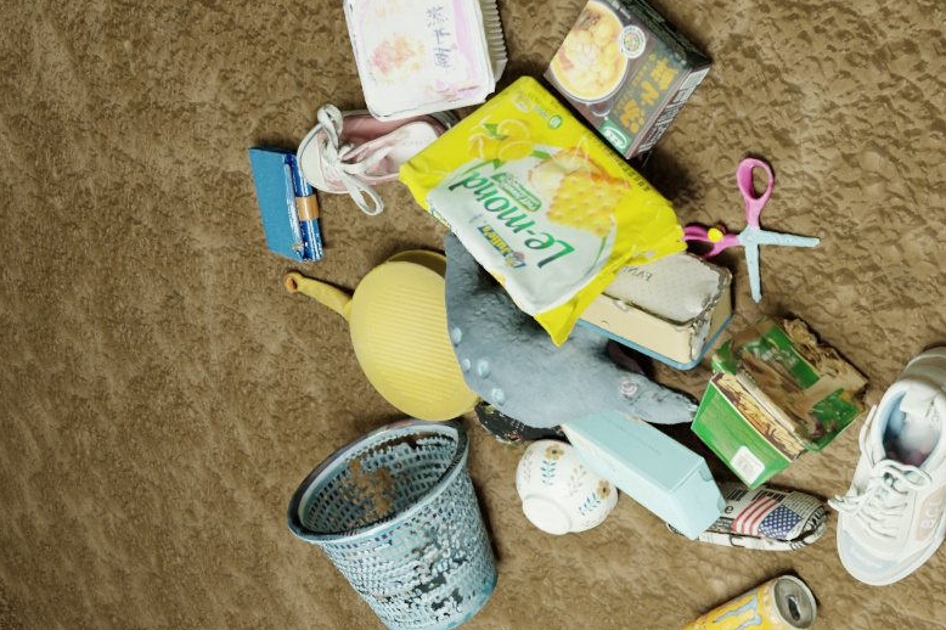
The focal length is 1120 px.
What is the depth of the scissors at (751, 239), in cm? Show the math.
Opposite edges: (735, 170), (818, 245)
Real size across the line of sight ≈ 9.7 cm
Size in the image = sqrt((818 - 735)^2 + (245 - 170)^2) = 112 px
Distance = focal length * real size / size in the image = 1120 * 9.7 / 112 = 97.0 cm
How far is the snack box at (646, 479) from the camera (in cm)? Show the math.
Opposite edges: (569, 422), (712, 525)
Real size across the line of sight ≈ 17.0 cm
Size in the image = sqrt((712 - 569)^2 + (525 - 422)^2) = 176 px
Distance = focal length * real size / size in the image = 1120 * 17.0 / 176 = 108.2 cm
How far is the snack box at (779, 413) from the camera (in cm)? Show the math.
Opposite edges: (718, 457), (832, 346)
Real size across the line of sight ≈ 13.8 cm
Size in the image = sqrt((832 - 718)^2 + (457 - 346)^2) = 159 px
Distance = focal length * real size / size in the image = 1120 * 13.8 / 159 = 97.2 cm
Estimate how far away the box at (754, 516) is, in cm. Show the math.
Opposite edges: (719, 516), (824, 531)
Real size across the line of sight ≈ 10.1 cm
Size in the image = sqrt((824 - 719)^2 + (531 - 516)^2) = 106 px
Distance = focal length * real size / size in the image = 1120 * 10.1 / 106 = 106.7 cm
